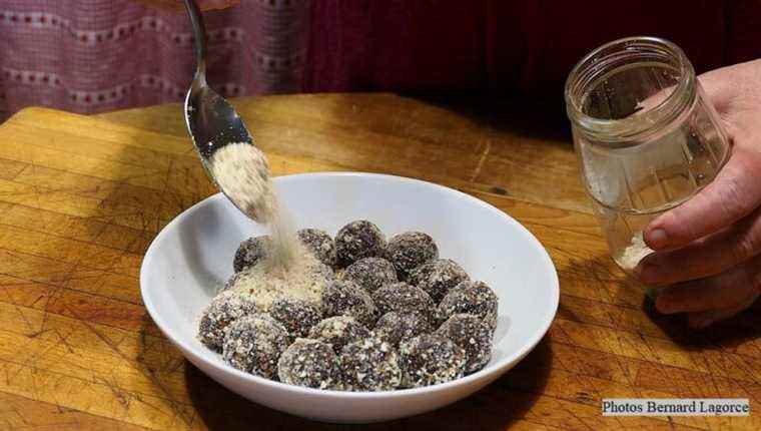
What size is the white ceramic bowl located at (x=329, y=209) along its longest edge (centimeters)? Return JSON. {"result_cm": 21.3}
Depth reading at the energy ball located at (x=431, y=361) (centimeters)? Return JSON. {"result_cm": 61.7}
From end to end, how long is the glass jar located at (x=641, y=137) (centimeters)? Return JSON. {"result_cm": 10.8}
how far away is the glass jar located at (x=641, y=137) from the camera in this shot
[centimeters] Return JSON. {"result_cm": 63.1}
